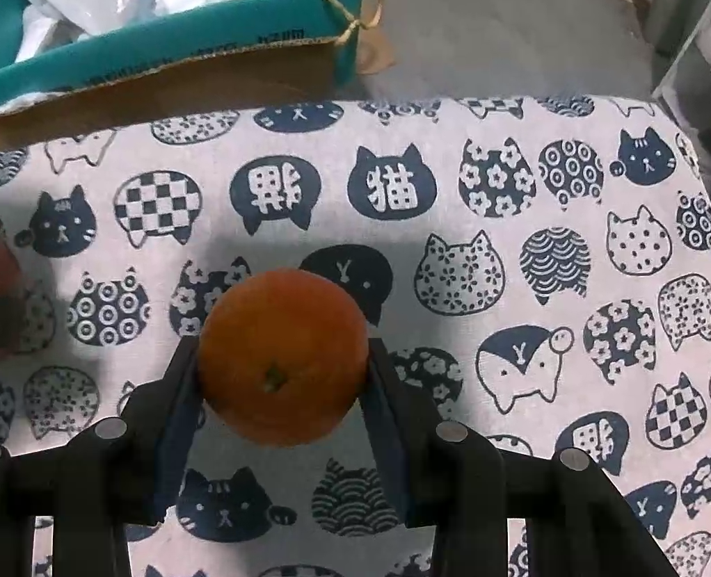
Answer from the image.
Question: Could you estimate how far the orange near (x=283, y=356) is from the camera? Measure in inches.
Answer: Roughly 3.6in from the viewpoint.

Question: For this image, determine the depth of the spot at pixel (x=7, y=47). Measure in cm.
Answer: Estimated at 26.2cm.

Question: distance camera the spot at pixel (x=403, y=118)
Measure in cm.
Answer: 18.2cm, roughly.

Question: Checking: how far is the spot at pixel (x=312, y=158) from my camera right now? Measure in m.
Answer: 0.175m.

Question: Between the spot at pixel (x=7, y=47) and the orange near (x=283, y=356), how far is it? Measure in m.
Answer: 0.433m or so.

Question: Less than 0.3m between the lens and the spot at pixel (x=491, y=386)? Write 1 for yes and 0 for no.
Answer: 1

